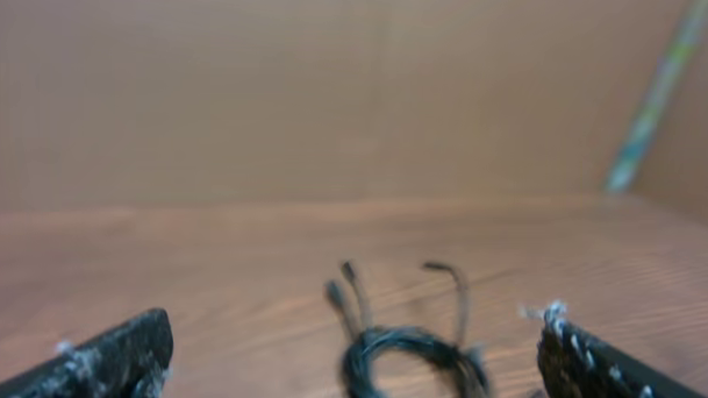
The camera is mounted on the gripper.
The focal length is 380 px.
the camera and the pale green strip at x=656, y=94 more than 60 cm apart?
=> yes
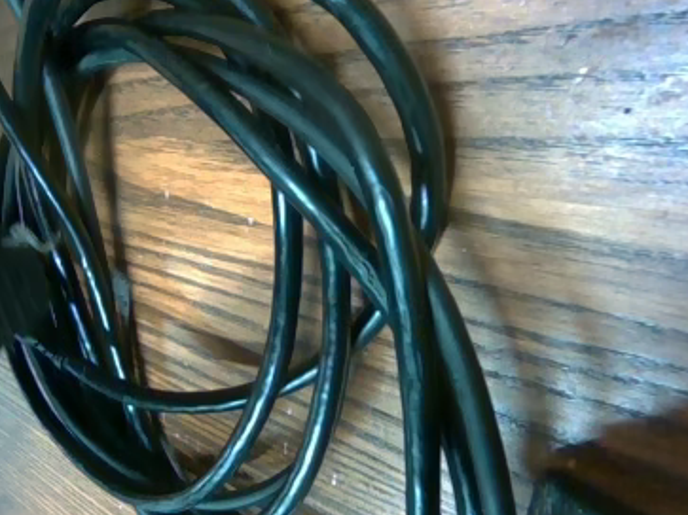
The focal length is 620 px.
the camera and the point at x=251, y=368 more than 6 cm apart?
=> yes
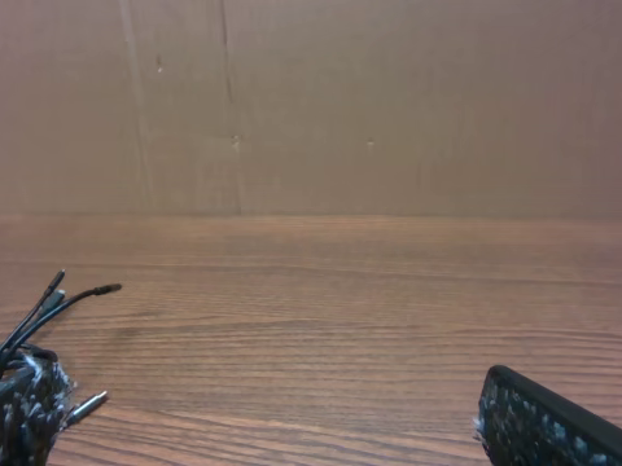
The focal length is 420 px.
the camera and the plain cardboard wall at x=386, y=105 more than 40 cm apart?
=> yes
